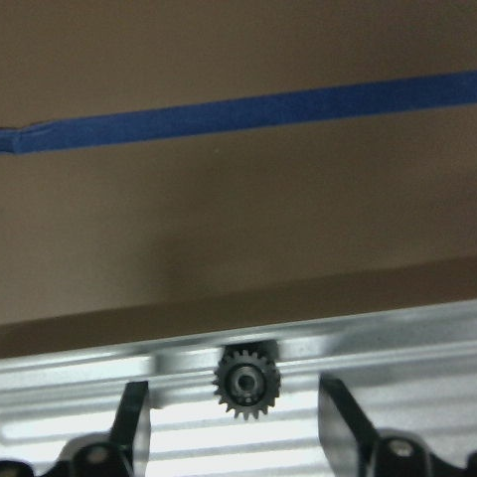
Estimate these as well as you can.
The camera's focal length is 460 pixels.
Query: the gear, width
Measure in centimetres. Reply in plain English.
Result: A gripper closing on the gear needs an opening of about 2.0 cm.
